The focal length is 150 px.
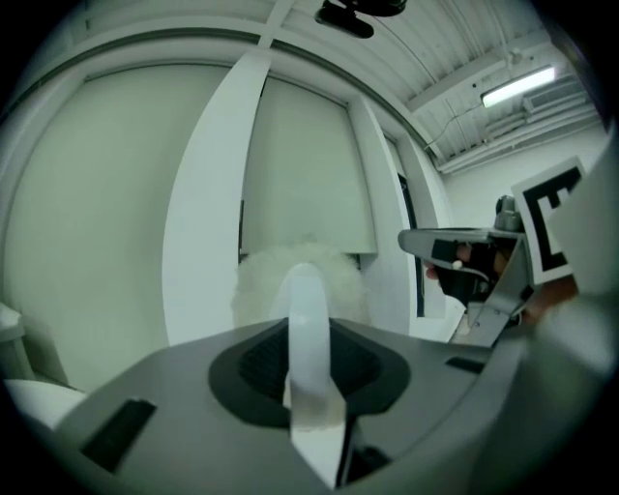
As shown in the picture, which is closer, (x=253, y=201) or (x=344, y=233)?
(x=253, y=201)

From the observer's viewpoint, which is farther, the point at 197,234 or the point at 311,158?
the point at 311,158

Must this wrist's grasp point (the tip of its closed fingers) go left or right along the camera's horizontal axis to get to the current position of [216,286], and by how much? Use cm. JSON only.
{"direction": "left", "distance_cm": 24.4}

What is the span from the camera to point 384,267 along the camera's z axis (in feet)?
2.703

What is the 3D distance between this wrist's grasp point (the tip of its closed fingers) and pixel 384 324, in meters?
0.942

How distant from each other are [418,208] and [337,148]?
1.113m

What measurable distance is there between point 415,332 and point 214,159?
1.245 meters

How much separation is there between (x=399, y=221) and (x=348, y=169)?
47.3cm

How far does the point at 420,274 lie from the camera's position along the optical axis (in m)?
1.225

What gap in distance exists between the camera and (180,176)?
0.310 metres

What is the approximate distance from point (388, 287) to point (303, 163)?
0.859m

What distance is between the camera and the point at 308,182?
70.3cm

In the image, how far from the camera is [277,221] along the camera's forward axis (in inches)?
23.27

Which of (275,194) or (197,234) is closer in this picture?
(197,234)

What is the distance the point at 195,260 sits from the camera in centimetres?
31.2

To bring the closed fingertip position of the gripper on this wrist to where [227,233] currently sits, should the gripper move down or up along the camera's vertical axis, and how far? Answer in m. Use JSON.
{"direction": "up", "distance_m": 0.090}

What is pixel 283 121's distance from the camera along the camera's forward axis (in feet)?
2.319

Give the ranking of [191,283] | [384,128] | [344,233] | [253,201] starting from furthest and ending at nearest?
[384,128] → [344,233] → [253,201] → [191,283]

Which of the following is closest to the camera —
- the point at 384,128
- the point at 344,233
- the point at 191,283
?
the point at 191,283

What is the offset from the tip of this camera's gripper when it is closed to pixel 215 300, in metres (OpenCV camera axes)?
(-0.246, 0.082, 0.211)

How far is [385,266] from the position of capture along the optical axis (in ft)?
2.683

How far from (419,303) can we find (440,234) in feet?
5.271

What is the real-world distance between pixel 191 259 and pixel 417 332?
148.3cm

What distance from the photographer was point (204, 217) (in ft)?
1.102

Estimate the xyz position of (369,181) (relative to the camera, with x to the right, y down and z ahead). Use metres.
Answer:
(0.418, -0.452, 0.902)

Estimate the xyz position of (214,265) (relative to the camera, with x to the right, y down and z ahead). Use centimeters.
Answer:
(-24.2, 4.7, 33.3)

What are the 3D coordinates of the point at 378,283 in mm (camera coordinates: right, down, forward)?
(444, 233, 857)
